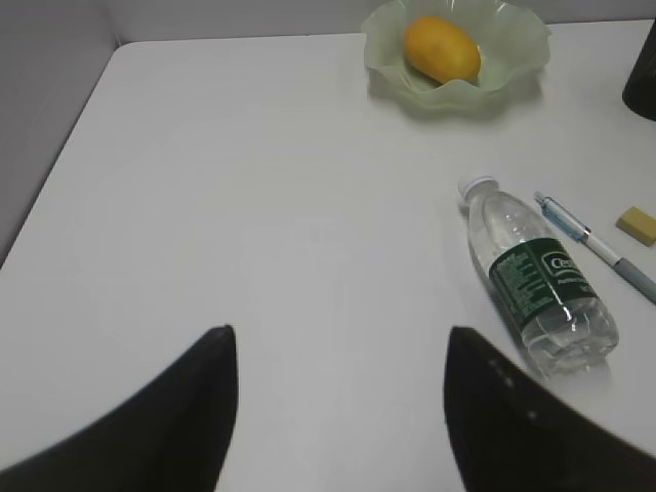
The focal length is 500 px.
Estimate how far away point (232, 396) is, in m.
0.115
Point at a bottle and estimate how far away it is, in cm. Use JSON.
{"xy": [568, 330], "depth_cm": 33.4}
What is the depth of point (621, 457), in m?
0.069
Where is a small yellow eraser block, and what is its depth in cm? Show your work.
Pixel: (639, 224)
Opposite edges: (633, 236), (646, 214)
Size in the image = √((646 − 633)² + (236 − 214)²) = 26 px
Real size ≈ 2.3 cm
Distance from the camera = focal length × real size ÷ size in the image = 500 × 2.3 ÷ 26 = 44.2 cm
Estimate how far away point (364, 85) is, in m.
0.609
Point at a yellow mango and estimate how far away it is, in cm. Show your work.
Pixel: (438, 48)
Opposite edges: (429, 75), (456, 26)
Size in the image = √((456 − 429)² + (75 − 26)²) = 56 px
Real size ≈ 6.2 cm
Distance from the camera = focal length × real size ÷ size in the image = 500 × 6.2 ÷ 56 = 55.4 cm
